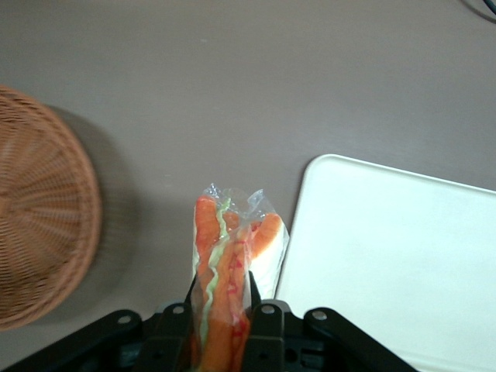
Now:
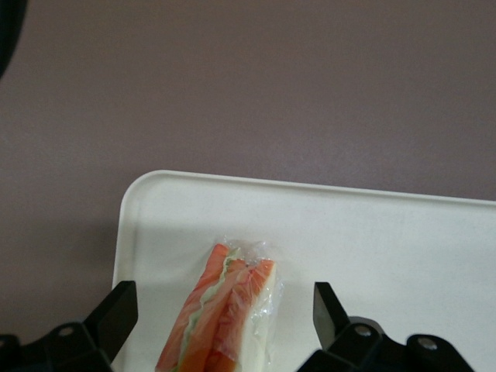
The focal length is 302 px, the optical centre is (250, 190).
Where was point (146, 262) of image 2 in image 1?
[312, 208]
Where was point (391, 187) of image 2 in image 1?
[465, 182]
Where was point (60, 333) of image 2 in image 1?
on the gripper
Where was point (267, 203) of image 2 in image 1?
[390, 182]
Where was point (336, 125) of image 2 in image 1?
[439, 139]
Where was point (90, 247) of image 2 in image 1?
[277, 195]
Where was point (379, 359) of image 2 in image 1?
on the gripper
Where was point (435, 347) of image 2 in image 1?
on the gripper
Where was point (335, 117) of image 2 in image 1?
[439, 134]
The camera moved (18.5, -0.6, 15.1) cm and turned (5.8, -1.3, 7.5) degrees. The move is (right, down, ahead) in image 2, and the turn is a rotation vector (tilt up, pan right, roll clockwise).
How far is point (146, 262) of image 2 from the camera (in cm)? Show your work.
Match in image 1: (312, 208)
Lens distortion: small
With the camera's turn undone = (312, 208) rotated by (-5.8, 1.3, -7.5) degrees = (324, 230)
Parallax in x = 324 - 146 = 178 px
Pixels from centre = 324 - 250 = 74 px
Depth = (focal length × move right - pixels from centre × move ahead) / parallax = (302 × 18.5 - 74 × 15.1) / 178 = (5587 - 1117.4) / 178 = 4469.6 / 178 = 25.1 cm
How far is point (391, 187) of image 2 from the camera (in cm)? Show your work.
Match in image 1: (465, 182)
Lens distortion: small
With the camera's turn undone = (465, 182) rotated by (-5.8, 1.3, -7.5) degrees = (474, 184)
Parallax in x = 474 - 391 = 83 px
Pixels from centre = 474 - 250 = 224 px
Depth = (focal length × move right - pixels from centre × move ahead) / parallax = (302 × 18.5 - 224 × 15.1) / 83 = (5587 - 3382.4) / 83 = 2204.6 / 83 = 26.6 cm
